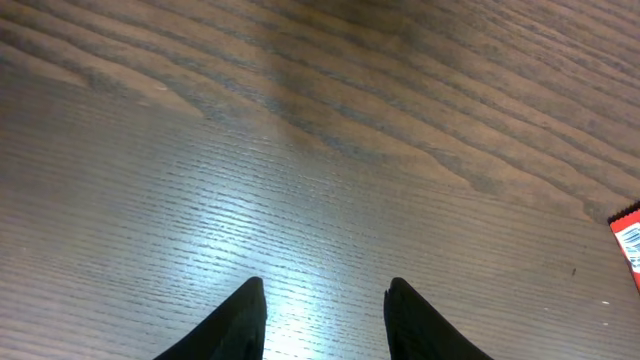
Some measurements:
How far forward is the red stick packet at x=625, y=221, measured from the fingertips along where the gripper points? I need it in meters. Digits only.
0.108
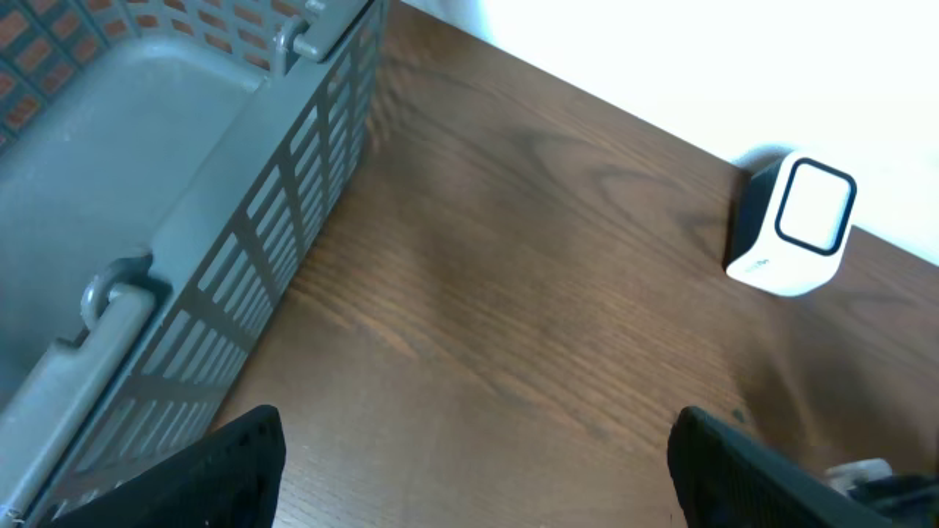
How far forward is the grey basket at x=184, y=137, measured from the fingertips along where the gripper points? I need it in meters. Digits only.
0.350
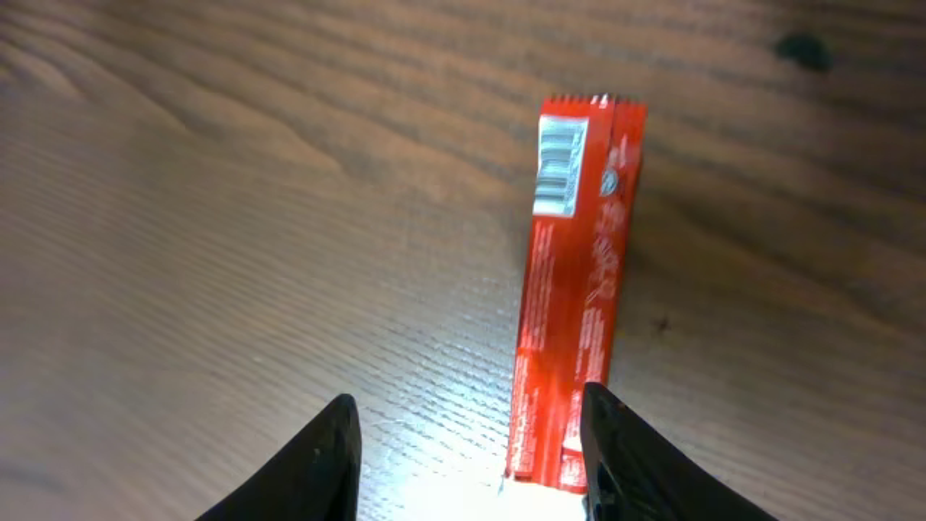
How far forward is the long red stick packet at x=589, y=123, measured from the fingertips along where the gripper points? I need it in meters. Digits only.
0.084
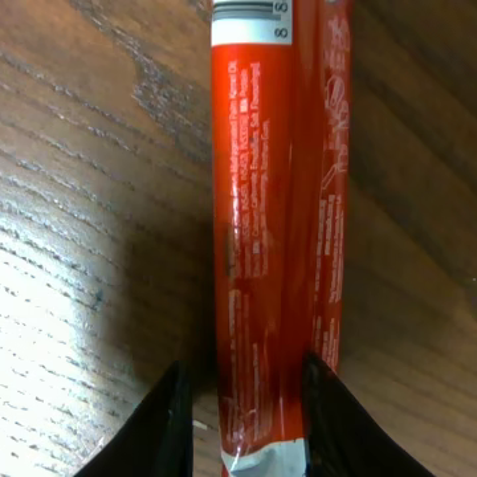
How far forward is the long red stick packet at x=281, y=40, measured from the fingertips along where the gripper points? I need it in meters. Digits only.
0.013
